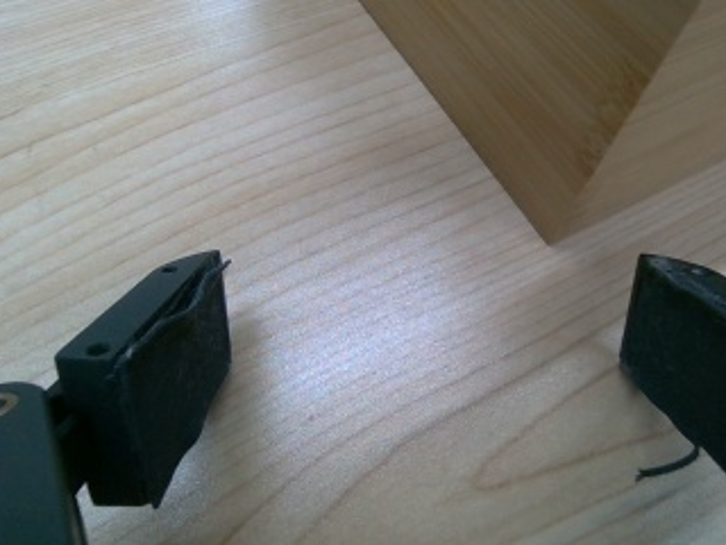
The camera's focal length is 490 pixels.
Looking through the camera, the spot at (618,332) is about 4 inches away.
Between the spot at (545,30) and the spot at (361,216), the more distant from the lens is the spot at (361,216).
Between the spot at (114,294) and the spot at (720,60), the distance is 5 inches.
